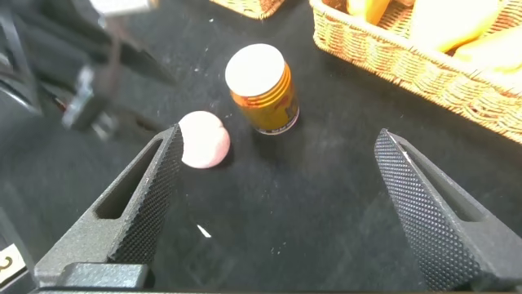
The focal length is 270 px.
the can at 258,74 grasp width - 6 centimetres
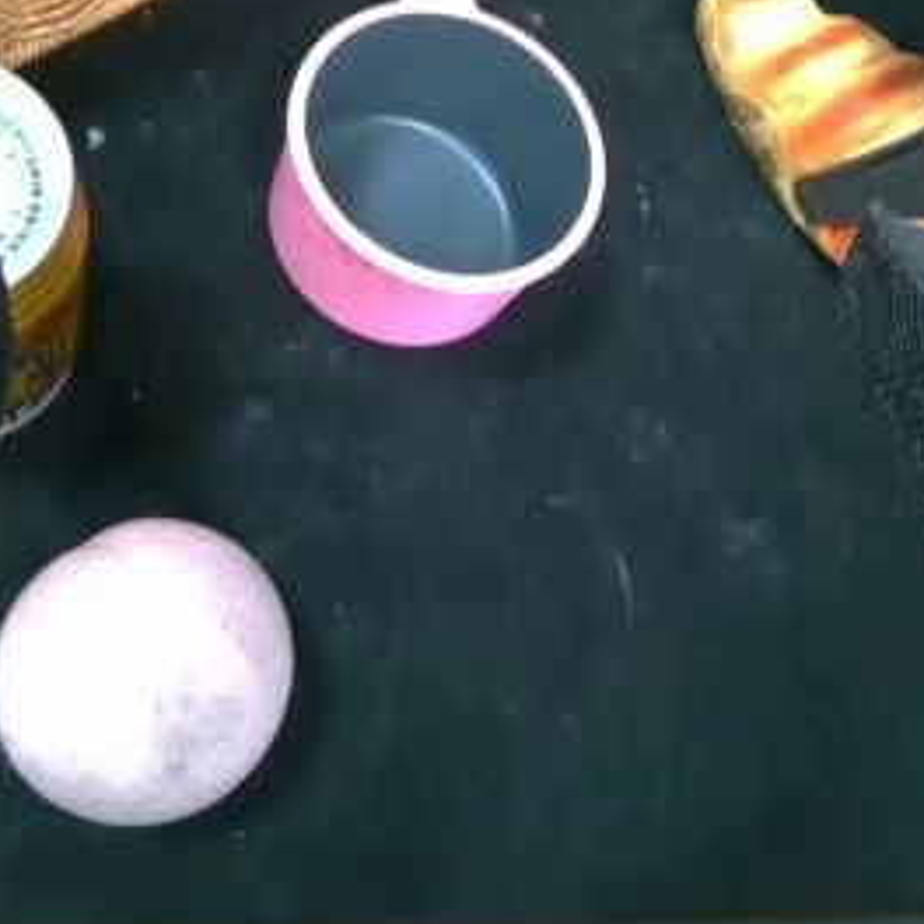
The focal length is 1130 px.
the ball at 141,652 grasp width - 7 centimetres
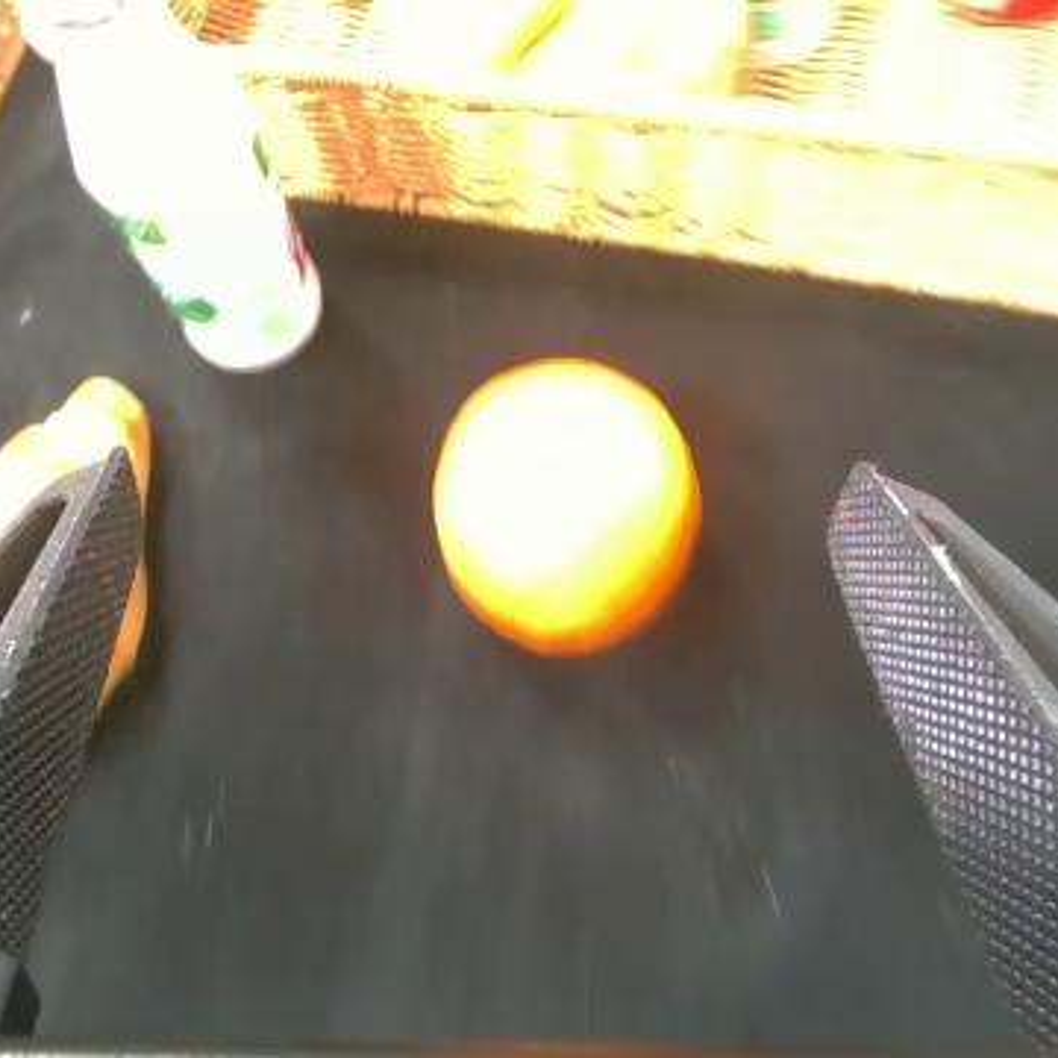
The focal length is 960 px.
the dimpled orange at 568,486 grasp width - 7 centimetres
